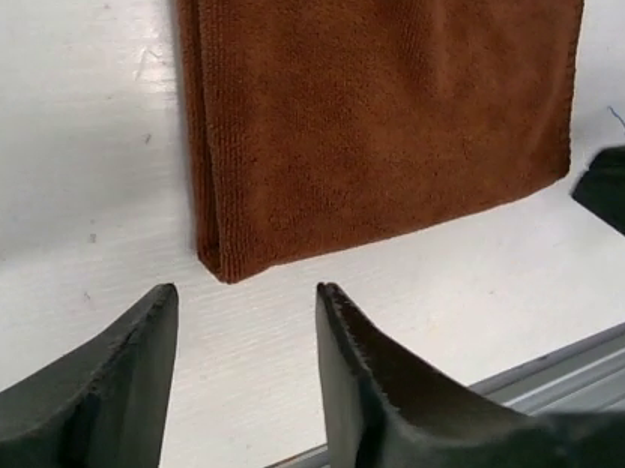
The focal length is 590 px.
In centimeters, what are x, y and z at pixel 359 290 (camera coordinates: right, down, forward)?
(1.9, 2.3, 24.6)

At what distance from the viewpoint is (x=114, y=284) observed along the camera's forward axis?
191 mm

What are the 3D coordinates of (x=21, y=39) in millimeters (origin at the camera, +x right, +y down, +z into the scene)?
(-76, -51, 146)

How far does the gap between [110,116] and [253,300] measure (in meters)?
0.09

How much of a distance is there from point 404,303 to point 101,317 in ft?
0.43

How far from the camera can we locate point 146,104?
0.17 metres

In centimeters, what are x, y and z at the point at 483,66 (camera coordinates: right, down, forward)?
(6.0, -5.9, 20.6)

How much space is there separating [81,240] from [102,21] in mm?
67

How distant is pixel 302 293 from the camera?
0.23 metres

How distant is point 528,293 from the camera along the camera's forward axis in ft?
0.99

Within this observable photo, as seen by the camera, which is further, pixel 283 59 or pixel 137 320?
pixel 283 59

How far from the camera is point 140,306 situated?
4.94 inches

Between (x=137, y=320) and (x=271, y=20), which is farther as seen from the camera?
(x=271, y=20)

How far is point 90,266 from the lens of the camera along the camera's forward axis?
7.25 inches

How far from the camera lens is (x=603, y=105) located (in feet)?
0.87

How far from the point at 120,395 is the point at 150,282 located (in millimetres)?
111

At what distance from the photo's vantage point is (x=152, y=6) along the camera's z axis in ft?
0.52

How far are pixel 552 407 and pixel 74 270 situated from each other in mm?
296

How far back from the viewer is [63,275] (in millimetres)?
181

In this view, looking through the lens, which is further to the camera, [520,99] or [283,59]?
[520,99]

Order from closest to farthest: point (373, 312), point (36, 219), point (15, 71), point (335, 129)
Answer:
point (15, 71), point (36, 219), point (335, 129), point (373, 312)

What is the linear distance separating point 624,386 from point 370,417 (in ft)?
1.25

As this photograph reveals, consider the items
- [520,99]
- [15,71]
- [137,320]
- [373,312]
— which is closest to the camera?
[137,320]
